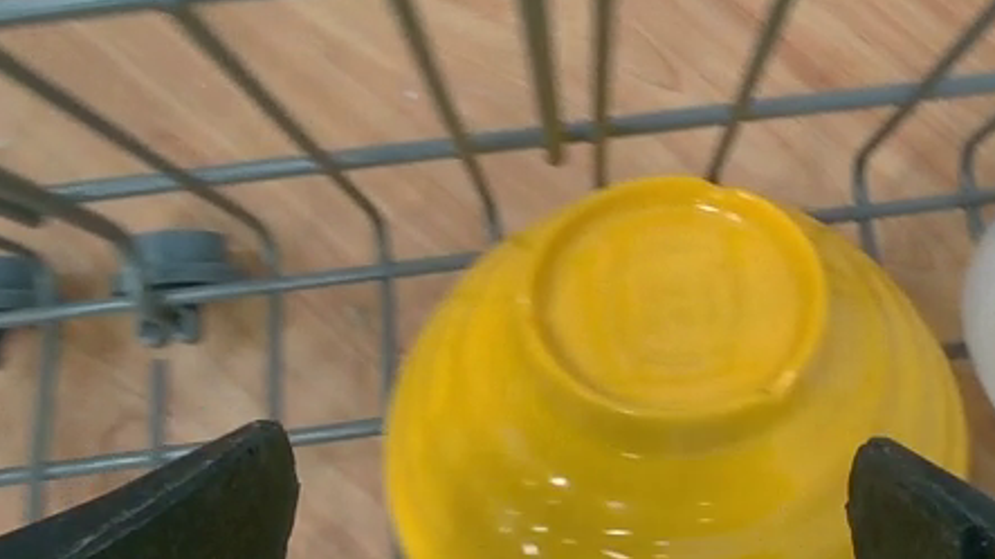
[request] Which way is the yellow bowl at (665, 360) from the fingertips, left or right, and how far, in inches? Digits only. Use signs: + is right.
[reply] 0.6
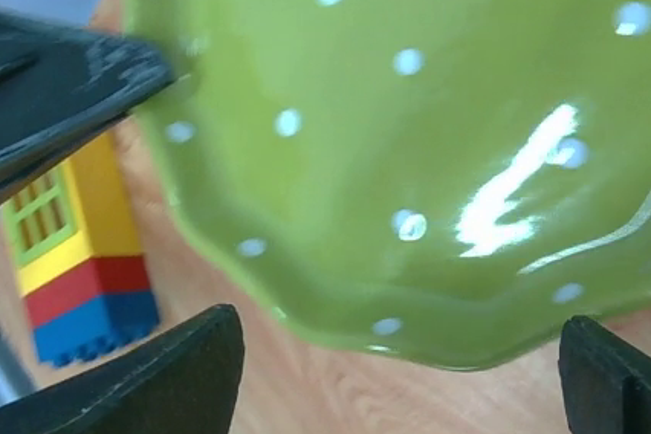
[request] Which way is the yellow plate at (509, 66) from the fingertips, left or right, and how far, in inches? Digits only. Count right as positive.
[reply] 1.1
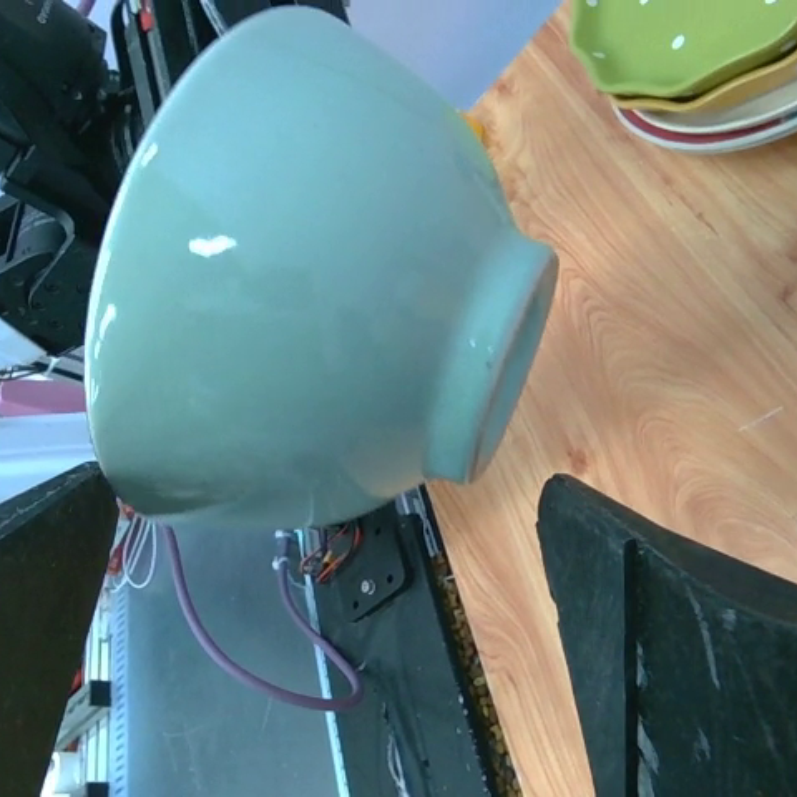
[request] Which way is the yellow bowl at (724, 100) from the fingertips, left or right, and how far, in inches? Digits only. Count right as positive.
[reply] 7.5
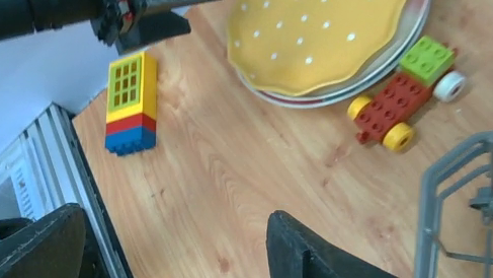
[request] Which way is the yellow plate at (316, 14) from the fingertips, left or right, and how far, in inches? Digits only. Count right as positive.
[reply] 5.4
